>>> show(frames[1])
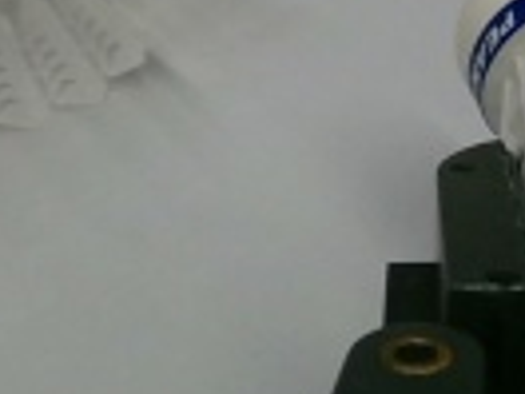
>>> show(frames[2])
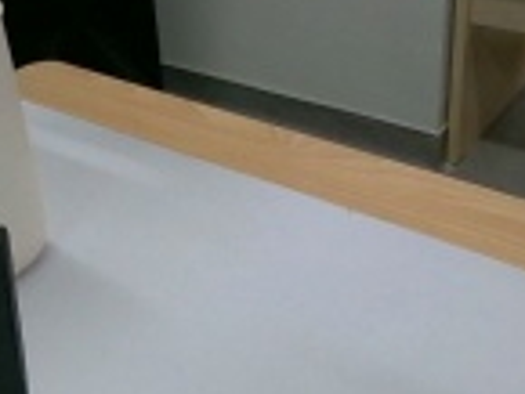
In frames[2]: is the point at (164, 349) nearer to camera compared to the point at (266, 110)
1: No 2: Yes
2
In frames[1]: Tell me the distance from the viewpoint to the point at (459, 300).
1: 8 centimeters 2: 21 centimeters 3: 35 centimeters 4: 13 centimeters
1
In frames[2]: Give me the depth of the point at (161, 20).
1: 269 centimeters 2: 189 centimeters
2
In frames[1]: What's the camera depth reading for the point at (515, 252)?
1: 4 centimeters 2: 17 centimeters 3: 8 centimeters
3
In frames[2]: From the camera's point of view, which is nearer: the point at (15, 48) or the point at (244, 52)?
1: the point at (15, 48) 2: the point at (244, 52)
1
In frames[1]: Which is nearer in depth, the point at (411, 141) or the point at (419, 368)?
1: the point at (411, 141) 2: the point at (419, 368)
2
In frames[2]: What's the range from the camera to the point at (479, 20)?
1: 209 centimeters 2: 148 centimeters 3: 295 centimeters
2
